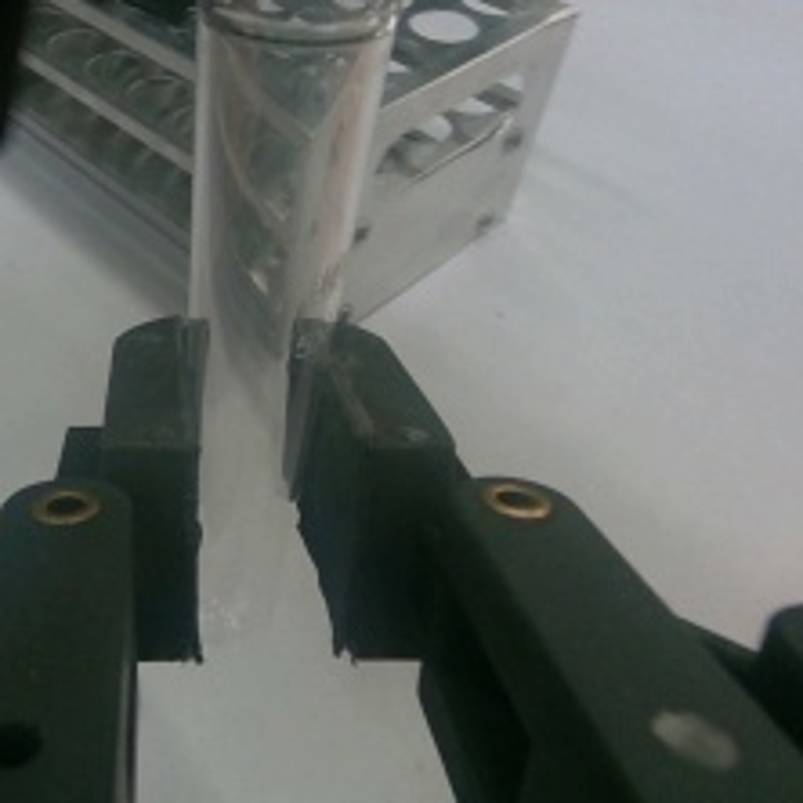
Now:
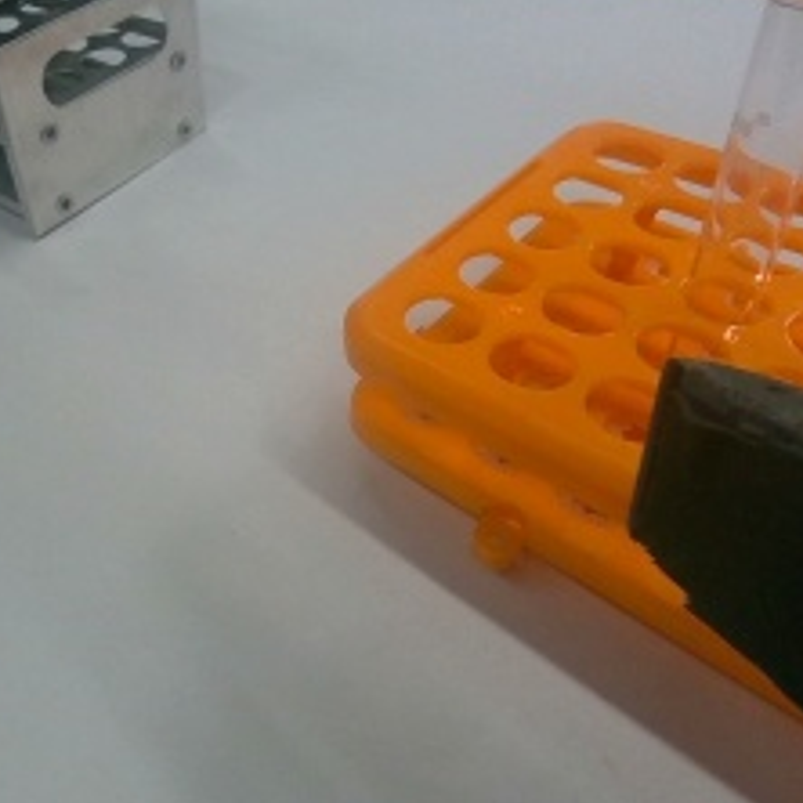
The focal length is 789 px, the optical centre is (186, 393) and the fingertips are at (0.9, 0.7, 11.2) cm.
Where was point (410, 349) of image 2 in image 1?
out of view
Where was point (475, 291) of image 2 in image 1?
out of view
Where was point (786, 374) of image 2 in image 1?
out of view
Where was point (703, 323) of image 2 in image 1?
out of view
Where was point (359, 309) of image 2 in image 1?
out of view
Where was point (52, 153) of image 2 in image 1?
[356, 256]
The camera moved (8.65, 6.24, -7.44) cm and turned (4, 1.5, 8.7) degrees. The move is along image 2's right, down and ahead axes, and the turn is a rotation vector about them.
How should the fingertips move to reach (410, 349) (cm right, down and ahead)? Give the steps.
Same point in image 1: out of view, so can't triangulate
Estimated depth ≈ 17.9 cm
Right of the camera = (x - centre x) × depth / focal length = (410 - 186) × 17.9 / 789 = 5.1 cm
Down from the camera = (y - centre y) × depth / focal length = (349 - 393) × 17.9 / 789 = -1.0 cm
From the fingertips = (right, down, depth) - fingertips = (5.1, -1.0, 17.9) - (0.9, 0.7, 11.2) = (4.2, -1.7, 6.7) cm
Between the fingers? no
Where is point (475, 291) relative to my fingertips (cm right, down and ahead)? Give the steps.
Same point in image 1: out of view, so can't triangulate
Estimated depth ≈ 19.0 cm
Right of the camera = (x - centre x) × depth / focal length = (475 - 186) × 19.0 / 789 = 7.0 cm
Down from the camera = (y - centre y) × depth / focal length = (291 - 393) × 19.0 / 789 = -2.5 cm
From the fingertips = (right, down, depth) - fingertips = (7.0, -2.5, 19.0) - (0.9, 0.7, 11.2) = (6.1, -3.2, 7.8) cm
Between the fingers? no
